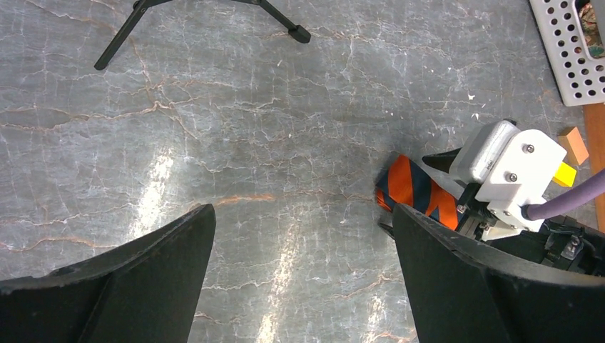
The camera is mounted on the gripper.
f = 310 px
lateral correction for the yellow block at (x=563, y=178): right
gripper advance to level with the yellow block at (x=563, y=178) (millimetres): 177
